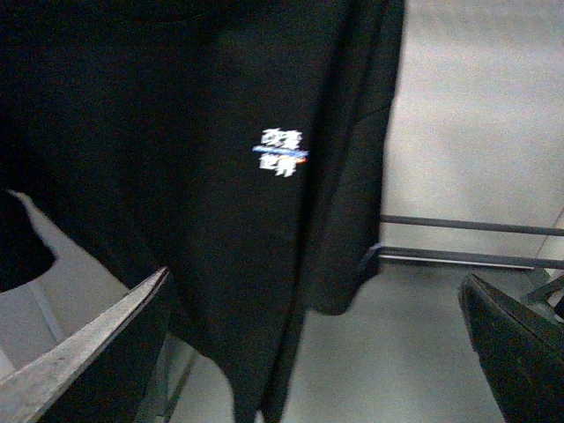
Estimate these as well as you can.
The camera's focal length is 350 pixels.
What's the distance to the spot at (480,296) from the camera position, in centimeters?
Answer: Somewhere near 9.1 cm.
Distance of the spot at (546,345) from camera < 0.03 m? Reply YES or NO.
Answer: NO
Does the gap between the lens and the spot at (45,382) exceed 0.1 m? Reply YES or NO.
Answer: NO
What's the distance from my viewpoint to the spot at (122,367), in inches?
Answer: Roughly 2.9 in from the viewpoint.
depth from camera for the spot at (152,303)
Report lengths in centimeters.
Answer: Its depth is about 8.4 cm.
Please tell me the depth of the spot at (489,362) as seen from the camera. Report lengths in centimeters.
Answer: It's about 8.8 cm away.
